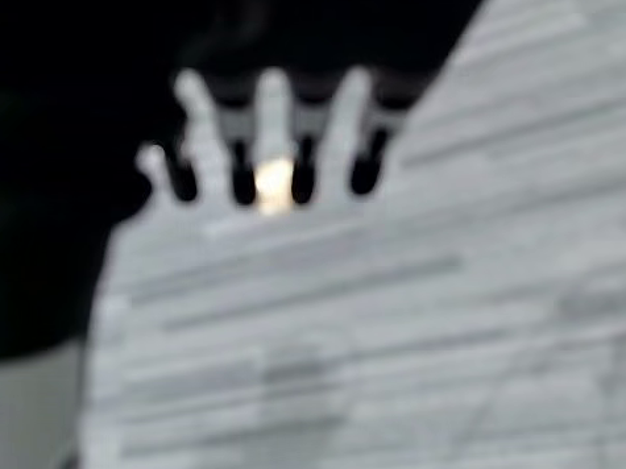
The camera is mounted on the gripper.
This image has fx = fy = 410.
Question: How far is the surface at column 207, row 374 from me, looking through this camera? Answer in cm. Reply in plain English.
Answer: Looks like 60.6 cm.

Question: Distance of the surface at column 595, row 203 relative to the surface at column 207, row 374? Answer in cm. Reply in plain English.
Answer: My estimate is 57.7 cm.

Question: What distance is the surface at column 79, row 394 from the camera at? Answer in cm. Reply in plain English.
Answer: The camera is 9.1 cm from the surface at column 79, row 394.

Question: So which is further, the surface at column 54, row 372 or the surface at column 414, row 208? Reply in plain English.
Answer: The surface at column 414, row 208 sits farther back.

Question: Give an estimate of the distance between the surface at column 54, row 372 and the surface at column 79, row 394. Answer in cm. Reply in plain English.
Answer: approx 1.3 cm

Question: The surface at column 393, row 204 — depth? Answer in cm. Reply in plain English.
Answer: I'd estimate 64.6 cm.

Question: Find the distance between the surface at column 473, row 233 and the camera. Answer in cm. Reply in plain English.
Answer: Depth: 59.4 cm.

